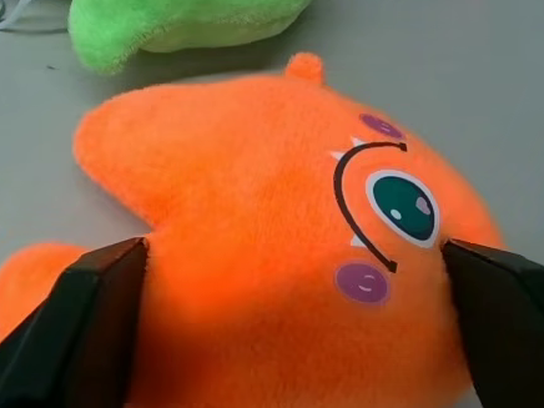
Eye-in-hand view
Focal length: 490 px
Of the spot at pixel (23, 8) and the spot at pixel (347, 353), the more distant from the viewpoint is the spot at pixel (23, 8).
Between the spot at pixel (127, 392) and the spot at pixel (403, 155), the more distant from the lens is the spot at pixel (403, 155).
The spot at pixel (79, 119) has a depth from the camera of 139 mm.
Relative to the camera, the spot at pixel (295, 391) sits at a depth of 84 mm.
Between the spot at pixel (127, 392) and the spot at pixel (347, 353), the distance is 40 mm.
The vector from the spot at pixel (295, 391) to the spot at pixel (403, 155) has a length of 57 mm.
